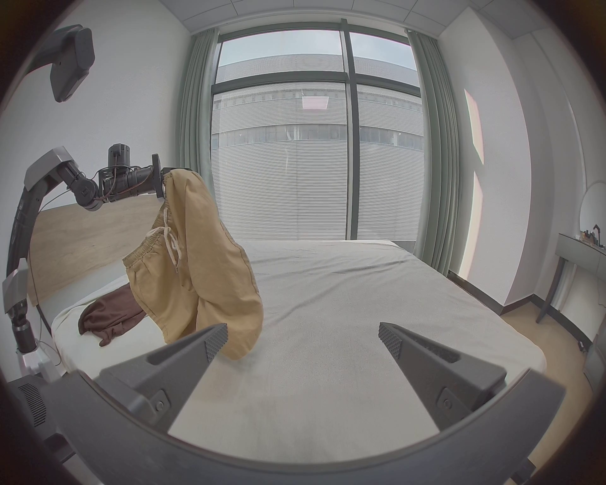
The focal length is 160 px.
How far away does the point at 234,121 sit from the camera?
1.337 metres

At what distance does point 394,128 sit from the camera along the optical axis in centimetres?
124.9

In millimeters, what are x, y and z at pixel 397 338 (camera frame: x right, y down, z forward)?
(53, 54, 75)

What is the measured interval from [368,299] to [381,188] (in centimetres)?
117.8

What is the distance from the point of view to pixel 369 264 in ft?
3.031

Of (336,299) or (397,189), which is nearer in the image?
(336,299)

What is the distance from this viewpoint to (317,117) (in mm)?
1346

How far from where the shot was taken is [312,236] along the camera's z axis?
1642 millimetres

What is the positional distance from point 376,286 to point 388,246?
74.2 cm

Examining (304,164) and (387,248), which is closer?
(387,248)

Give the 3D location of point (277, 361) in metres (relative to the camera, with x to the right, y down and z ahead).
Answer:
(-0.063, 0.298, 0.354)

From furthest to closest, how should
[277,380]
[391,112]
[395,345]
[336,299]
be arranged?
[391,112], [336,299], [277,380], [395,345]

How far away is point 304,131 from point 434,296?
64.22 inches

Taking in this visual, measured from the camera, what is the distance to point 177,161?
122.7 cm

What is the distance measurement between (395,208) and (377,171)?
393 millimetres

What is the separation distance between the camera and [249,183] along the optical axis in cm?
150.6

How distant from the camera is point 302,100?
1296 millimetres

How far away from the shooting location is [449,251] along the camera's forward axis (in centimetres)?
133.5

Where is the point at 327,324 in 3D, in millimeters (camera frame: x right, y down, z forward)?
(77, 258, 480)

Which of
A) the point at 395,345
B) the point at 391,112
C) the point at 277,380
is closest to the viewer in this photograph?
the point at 395,345

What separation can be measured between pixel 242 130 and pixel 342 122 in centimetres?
99.3

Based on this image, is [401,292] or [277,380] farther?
[401,292]

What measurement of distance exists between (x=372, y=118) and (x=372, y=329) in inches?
67.03
